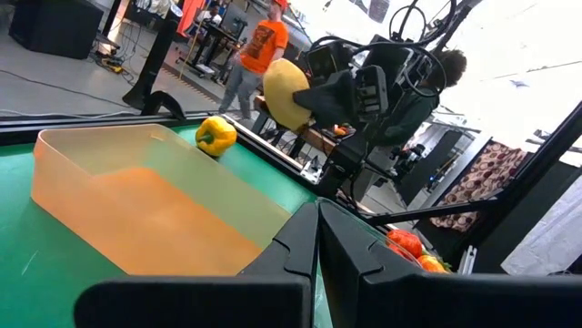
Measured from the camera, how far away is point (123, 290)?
3.5cm

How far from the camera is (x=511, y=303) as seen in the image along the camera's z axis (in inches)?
1.40

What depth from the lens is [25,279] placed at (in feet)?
0.723

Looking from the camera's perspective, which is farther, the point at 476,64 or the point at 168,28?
the point at 476,64

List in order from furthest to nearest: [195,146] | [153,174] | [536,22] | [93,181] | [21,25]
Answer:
[536,22] → [21,25] → [195,146] → [153,174] → [93,181]

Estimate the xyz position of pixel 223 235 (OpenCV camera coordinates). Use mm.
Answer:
(-94, 93, 397)

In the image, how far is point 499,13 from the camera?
3650 millimetres

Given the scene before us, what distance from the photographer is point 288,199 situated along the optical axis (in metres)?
0.640

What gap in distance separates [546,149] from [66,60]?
3.894 m

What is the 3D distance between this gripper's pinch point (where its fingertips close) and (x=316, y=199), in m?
0.619

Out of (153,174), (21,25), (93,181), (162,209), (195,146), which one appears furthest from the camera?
(21,25)

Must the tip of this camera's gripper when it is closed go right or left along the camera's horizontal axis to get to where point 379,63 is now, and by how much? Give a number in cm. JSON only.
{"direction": "right", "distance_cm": 11.3}

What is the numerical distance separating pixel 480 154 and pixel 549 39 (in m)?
1.614

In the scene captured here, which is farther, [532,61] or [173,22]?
[532,61]

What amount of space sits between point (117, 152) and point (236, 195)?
6.42 inches

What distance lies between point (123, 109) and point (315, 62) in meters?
2.888

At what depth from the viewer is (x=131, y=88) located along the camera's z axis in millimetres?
3017

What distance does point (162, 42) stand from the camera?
281.6 centimetres

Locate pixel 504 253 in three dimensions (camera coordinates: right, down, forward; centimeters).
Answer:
(214.7, 88.4, 296.2)

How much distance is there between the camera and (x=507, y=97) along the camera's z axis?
167.14 inches

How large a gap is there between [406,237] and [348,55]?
44.2 centimetres

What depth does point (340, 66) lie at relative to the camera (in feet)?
1.300

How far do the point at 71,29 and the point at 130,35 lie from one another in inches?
68.35

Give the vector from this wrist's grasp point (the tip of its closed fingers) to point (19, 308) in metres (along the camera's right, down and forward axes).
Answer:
(-0.200, 0.079, 0.094)

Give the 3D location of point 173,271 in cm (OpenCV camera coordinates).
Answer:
(-10.3, 9.0, 25.2)

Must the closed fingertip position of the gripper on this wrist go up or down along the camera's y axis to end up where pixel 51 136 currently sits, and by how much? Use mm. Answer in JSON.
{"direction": "up", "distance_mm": 49}

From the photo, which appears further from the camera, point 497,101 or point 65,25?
point 497,101
